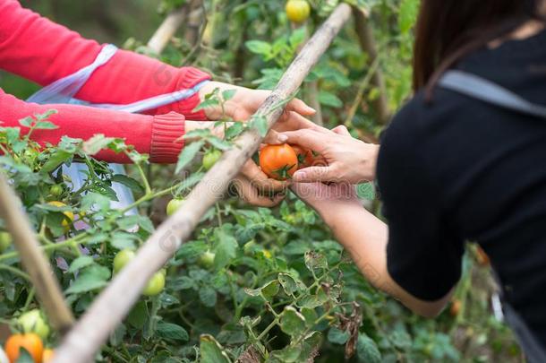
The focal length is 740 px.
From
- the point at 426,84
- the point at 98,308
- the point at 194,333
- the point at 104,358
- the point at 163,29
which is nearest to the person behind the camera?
the point at 98,308

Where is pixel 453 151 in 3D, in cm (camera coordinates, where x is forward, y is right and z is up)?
(83, 20, 3)

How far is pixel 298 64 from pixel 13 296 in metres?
0.67

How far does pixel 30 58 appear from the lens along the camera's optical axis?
1586 millimetres

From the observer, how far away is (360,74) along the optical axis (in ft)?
8.17

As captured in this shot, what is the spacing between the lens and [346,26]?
111 inches

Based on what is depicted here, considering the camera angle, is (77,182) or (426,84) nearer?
(426,84)

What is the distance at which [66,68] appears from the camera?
159 centimetres

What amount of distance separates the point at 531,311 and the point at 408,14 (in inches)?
48.8

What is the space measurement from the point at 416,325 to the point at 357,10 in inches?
37.3

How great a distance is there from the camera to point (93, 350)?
28.4 inches

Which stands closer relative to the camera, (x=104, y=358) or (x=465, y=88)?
(x=465, y=88)

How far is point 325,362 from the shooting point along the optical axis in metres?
1.93

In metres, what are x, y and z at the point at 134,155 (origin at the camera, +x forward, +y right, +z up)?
(1.09, -0.20, 0.04)

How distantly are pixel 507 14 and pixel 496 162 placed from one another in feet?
0.62

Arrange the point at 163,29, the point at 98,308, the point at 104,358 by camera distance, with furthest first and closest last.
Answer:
the point at 163,29 > the point at 104,358 > the point at 98,308

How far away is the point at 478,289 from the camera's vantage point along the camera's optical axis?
2570 millimetres

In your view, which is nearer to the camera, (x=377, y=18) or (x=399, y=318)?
(x=399, y=318)

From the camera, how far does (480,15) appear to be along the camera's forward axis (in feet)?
2.92

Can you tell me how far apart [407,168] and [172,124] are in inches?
21.7

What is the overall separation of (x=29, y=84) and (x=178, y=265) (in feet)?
6.55

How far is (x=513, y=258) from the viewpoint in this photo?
34.4 inches

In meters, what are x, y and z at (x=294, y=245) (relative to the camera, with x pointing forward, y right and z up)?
(1.60, 0.05, -0.14)
